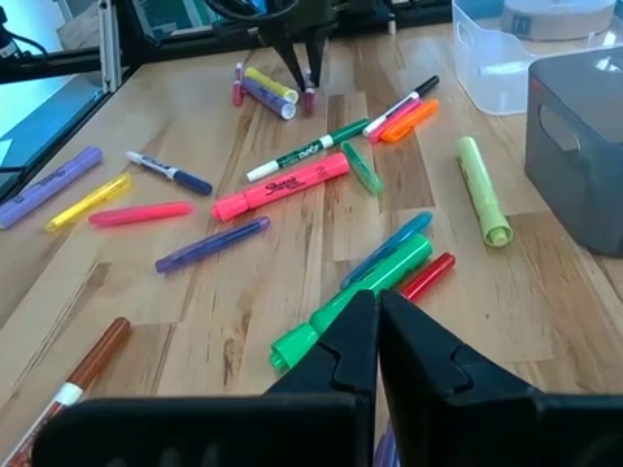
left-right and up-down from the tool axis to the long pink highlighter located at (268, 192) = 7.1 centimetres left, then 3.4 centimetres down
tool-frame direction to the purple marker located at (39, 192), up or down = down
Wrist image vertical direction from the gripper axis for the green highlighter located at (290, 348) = down
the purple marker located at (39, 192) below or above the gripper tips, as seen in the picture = above
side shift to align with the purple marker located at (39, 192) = 29.7 centimetres left
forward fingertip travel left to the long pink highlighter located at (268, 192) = 24.0 centimetres
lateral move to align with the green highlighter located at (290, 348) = 3.8 centimetres left
